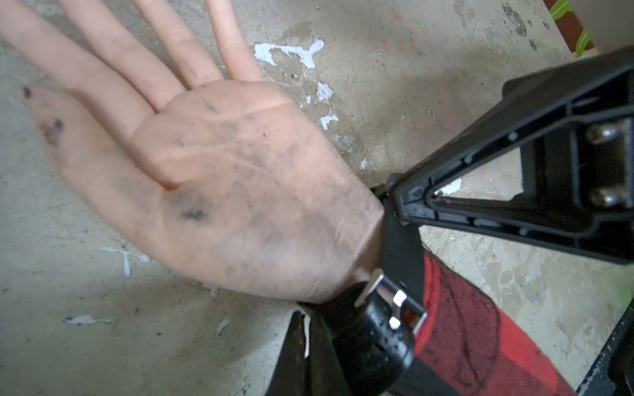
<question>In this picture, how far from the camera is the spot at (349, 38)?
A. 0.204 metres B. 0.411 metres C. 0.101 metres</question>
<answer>A.</answer>
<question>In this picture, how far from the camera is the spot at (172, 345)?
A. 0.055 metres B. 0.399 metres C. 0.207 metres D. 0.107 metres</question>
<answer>D.</answer>
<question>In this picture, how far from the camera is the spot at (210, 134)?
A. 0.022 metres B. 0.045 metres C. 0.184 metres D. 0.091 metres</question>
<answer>D.</answer>
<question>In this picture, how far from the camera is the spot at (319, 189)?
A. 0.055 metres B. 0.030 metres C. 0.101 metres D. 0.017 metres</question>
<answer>C.</answer>
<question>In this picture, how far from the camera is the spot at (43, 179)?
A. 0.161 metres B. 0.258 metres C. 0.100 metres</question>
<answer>C.</answer>
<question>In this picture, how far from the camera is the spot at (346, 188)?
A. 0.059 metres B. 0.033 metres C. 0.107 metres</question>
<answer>C.</answer>
